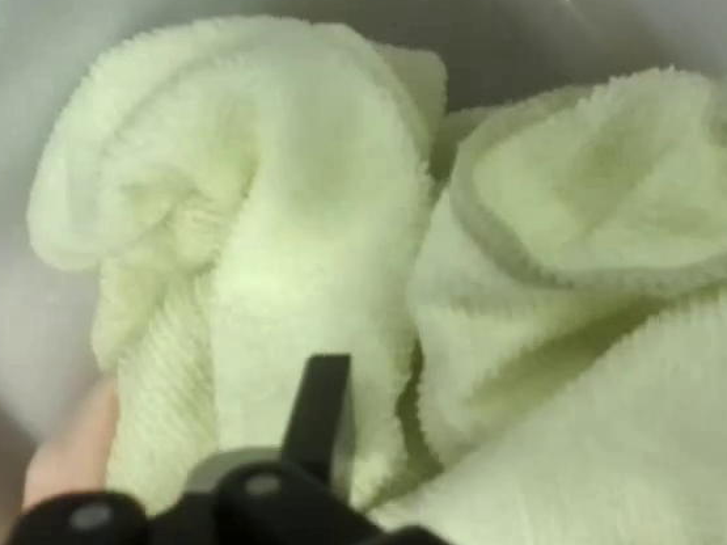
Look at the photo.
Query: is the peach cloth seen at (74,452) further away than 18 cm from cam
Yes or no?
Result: yes
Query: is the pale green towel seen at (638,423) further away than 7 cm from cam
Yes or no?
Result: yes
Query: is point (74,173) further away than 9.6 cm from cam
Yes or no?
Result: yes
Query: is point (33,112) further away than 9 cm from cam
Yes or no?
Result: yes
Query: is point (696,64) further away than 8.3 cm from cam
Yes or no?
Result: yes
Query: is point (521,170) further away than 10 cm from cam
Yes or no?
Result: yes
